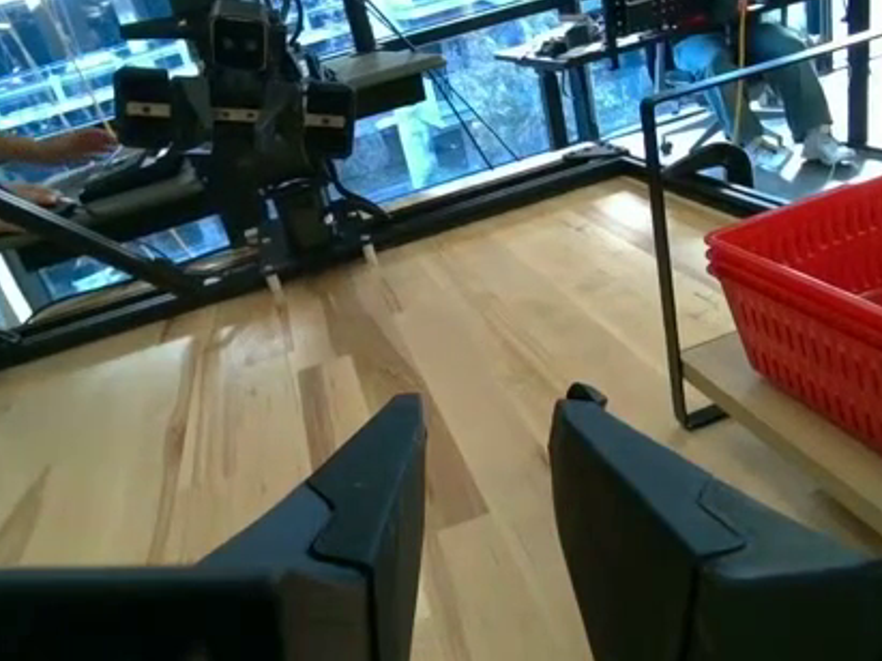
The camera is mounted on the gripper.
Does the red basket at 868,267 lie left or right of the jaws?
Right
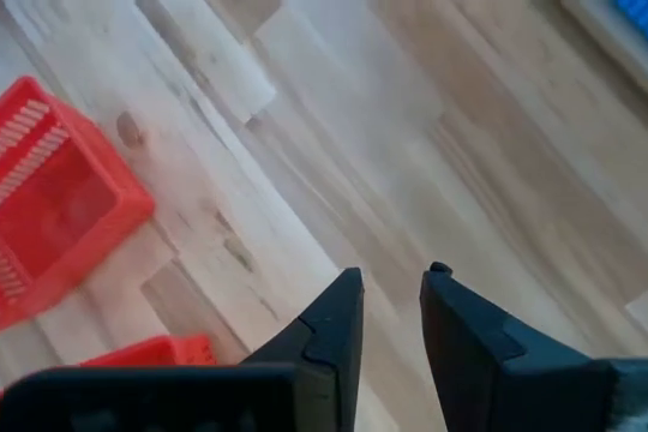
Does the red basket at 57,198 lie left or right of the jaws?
Left
